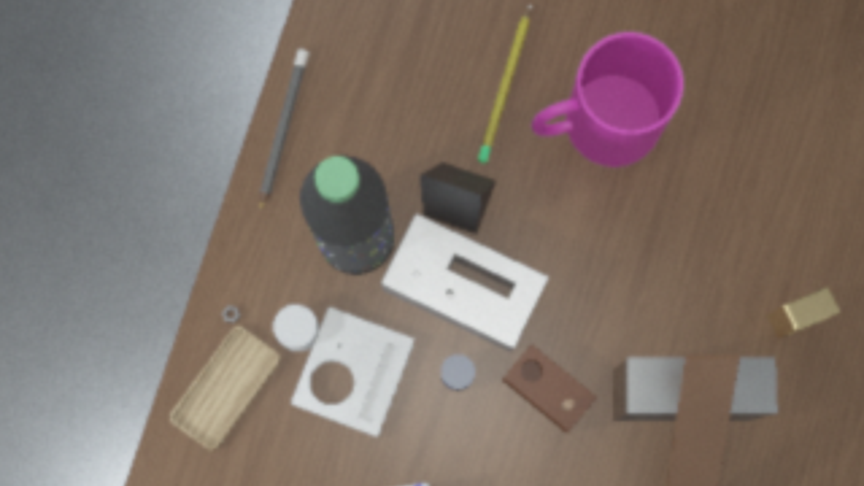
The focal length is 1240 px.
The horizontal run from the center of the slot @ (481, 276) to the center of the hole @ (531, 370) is 8.8 centimetres.
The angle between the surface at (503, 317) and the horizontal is 0 degrees.
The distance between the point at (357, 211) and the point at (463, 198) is 9.7 centimetres.
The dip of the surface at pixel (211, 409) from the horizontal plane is 0 degrees.
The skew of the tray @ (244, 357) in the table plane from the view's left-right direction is 55 degrees.
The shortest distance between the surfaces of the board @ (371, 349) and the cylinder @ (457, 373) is 3.0 centimetres.
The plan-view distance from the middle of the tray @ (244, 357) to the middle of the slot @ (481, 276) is 23.6 centimetres.
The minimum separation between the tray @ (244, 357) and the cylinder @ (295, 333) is 0.9 centimetres.
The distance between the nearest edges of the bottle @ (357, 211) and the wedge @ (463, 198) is 2.7 centimetres.
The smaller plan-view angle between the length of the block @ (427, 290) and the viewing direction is 61 degrees.
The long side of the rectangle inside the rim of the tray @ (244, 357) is 9.6 centimetres.
